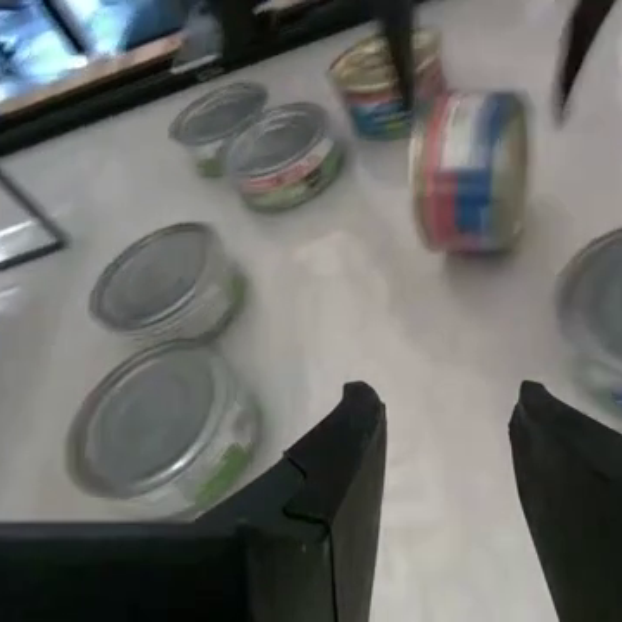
Q1. If the silver can near (165, 431) were pushed sideways toward the image's middle, would it go right or left?
(A) left
(B) right
A1. B

Q2. Which fits the blank to make this true, closer to or farther from: 'the silver can near (165, 431) is ___ the camera than the silver-topped can near (222, 113)'?
(A) closer to
(B) farther from
A2. A

Q3. If the wrist turned the camera away from the silver can near (165, 431), would it be turning right or left?
(A) left
(B) right
A3. B

Q4. If a depth cutoff kept only the closer of the silver-topped can near (222, 113) and the silver can near (165, 431), would the silver-topped can near (222, 113) be cut out?
(A) no
(B) yes
A4. B

Q5. Tearing strips off a print of this image starting at its bottom, which of the silver-topped can near (222, 113) or the silver can near (165, 431) is torn away first?
(A) the silver-topped can
(B) the silver can
A5. B

